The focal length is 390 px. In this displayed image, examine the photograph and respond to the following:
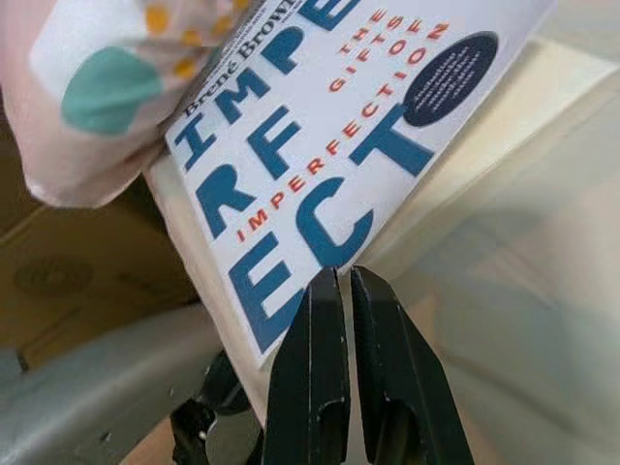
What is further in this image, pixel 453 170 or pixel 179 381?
pixel 179 381

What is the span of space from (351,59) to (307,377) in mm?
128

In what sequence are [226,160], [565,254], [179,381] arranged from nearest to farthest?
1. [565,254]
2. [226,160]
3. [179,381]

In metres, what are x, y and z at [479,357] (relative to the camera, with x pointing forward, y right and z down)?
(0.115, 0.050, 0.038)

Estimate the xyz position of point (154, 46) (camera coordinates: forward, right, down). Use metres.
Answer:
(0.200, -0.080, -0.093)

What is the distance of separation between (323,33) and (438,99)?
0.08m

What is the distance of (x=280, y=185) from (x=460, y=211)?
0.211ft

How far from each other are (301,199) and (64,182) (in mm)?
161

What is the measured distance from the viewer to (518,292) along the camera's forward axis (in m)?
0.12

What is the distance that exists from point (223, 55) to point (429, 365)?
20.7 centimetres

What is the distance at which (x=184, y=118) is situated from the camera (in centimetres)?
22.5

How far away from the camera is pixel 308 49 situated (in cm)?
18.1

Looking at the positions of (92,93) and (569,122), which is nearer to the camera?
(569,122)

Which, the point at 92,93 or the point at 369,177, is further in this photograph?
the point at 92,93

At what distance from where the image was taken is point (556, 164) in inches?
4.96

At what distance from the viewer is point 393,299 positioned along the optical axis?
8.8 centimetres

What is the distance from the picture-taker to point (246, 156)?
0.17 metres

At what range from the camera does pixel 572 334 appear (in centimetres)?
10.7

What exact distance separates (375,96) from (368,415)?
104mm

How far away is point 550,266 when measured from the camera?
0.377ft

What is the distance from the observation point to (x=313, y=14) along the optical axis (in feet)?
0.64

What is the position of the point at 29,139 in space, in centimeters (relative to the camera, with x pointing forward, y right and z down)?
(21.6, -15.6, -5.0)

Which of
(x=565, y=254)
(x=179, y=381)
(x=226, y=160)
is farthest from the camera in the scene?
(x=179, y=381)
